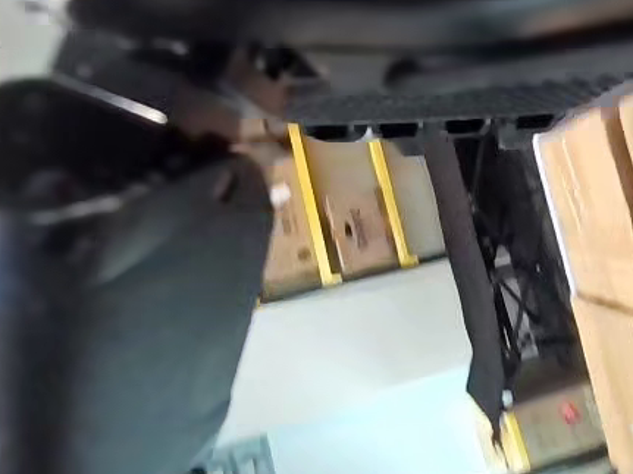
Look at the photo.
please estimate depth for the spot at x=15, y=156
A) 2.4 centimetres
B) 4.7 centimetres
B
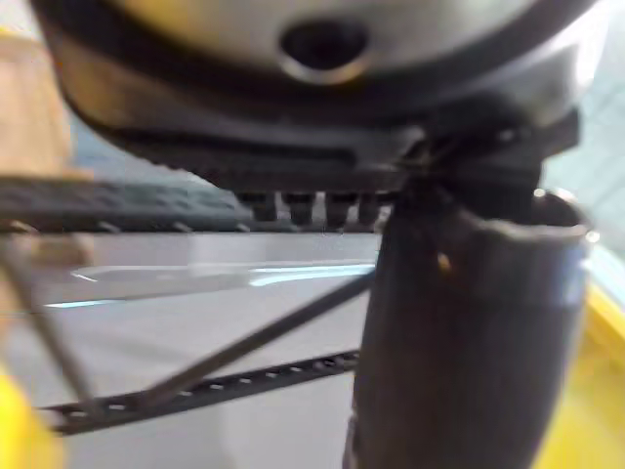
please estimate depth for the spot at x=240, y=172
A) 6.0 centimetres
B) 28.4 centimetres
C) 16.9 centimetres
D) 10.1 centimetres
A
